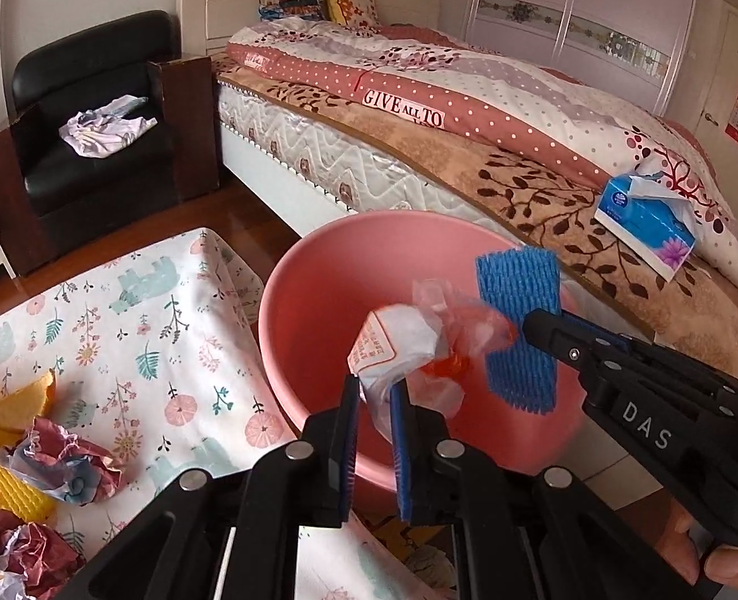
Q1. The spot at pixel [498, 94] — depth? Use a full sentence.
A1. From the viewpoint of this photo, the spot at pixel [498, 94] is 45.9 cm away.

Q2. Report the depth value at the spot at pixel [83, 315]. Use a full sentence.
A2. From the lens, the spot at pixel [83, 315] is about 21.0 cm away.

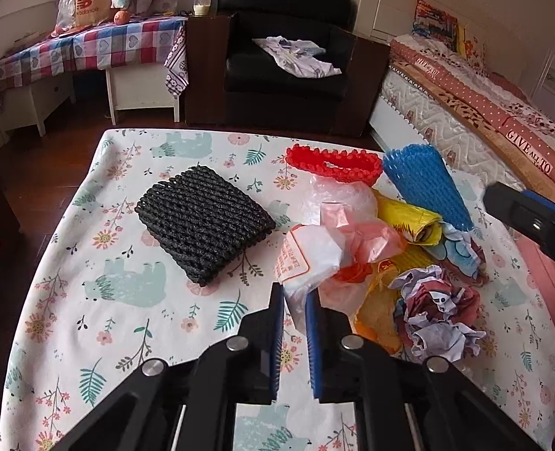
Q3. The spot at pixel [487, 100] — depth? Use a full sentence.
A3. From the viewpoint of this photo, the spot at pixel [487, 100] is 64.7 cm away.

Q4. Report the depth value at the spot at pixel [325, 322]. Use a full sentence.
A4. From the lens, the spot at pixel [325, 322] is about 9.1 cm away.

